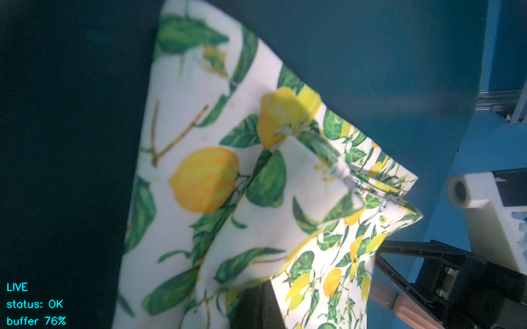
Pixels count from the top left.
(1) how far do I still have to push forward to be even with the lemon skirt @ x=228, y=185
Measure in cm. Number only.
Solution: 0.6
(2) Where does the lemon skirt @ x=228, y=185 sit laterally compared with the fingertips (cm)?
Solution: left: 1.3
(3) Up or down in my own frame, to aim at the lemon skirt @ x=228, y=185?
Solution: up
